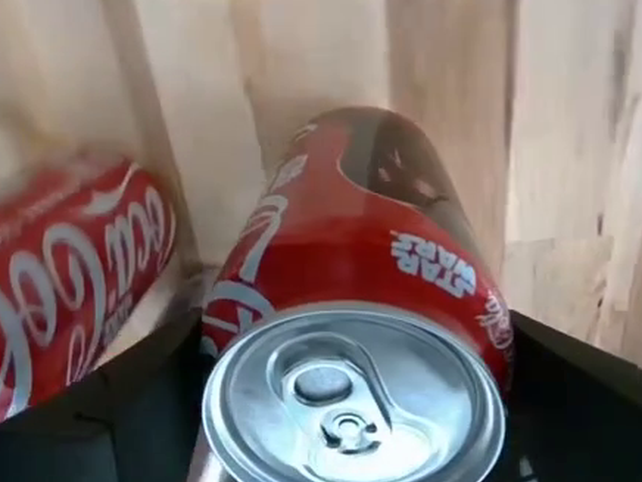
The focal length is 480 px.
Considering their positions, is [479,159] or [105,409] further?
[479,159]

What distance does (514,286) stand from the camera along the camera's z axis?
0.206 meters

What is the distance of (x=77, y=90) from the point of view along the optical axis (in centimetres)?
17.9

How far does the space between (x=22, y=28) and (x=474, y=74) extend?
0.162 metres

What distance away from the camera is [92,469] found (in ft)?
0.184

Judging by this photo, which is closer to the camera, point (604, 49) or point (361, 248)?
point (361, 248)

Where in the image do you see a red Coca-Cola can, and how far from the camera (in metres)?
[351, 276], 0.078 metres

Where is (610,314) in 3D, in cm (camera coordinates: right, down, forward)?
(12.8, 3.2, 21.0)

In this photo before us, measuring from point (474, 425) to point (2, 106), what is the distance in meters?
0.199

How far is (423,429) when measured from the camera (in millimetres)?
84

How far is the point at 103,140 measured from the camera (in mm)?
188

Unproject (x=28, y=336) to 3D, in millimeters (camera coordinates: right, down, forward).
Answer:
(-77, 25, 123)

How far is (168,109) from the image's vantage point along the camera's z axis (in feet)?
0.592

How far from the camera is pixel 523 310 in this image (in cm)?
21.1

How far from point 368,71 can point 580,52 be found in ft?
0.237

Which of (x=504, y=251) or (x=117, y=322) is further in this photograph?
(x=504, y=251)

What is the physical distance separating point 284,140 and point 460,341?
0.126m

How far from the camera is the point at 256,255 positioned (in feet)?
0.275
